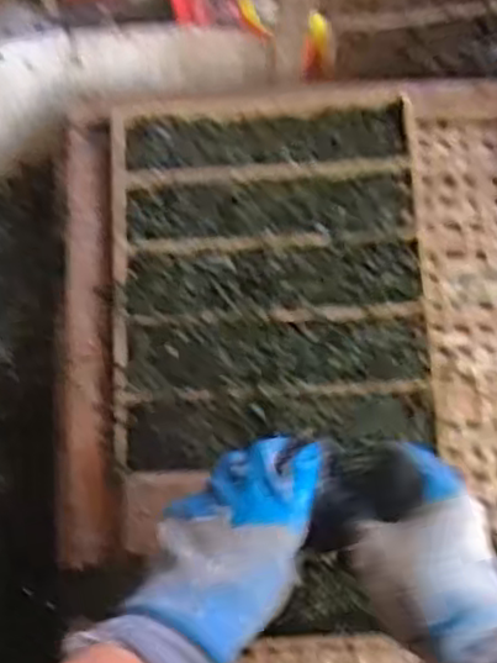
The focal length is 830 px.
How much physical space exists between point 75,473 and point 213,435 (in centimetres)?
10.4

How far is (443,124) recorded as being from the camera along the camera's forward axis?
734 mm

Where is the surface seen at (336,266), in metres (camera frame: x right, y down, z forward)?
(0.063, -0.044, 0.650)

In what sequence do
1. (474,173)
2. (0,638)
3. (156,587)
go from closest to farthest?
(156,587)
(0,638)
(474,173)

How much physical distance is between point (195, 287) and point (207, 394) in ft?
0.280

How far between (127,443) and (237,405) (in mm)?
84

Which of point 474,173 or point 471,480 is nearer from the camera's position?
point 471,480

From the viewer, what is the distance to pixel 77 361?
0.620 meters

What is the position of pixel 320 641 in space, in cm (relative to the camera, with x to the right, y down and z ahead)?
(5.0, 21.5, 55.2)

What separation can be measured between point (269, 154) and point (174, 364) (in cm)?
18.7

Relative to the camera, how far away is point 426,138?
726mm

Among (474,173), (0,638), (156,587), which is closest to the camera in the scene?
(156,587)

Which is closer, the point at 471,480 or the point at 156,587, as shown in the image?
the point at 156,587

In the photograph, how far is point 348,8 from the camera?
84.7cm

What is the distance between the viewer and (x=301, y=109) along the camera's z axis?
2.317ft

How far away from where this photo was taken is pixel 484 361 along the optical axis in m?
0.646

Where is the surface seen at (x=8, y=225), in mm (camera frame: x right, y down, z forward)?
(-224, -94, 783)

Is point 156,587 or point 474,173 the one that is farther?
point 474,173

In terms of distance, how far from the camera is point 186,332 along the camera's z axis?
62.4 centimetres

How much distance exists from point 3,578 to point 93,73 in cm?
43.1

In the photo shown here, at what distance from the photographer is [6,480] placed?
2.200ft

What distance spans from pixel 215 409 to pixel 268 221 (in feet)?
0.508

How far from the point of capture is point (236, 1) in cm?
77.8
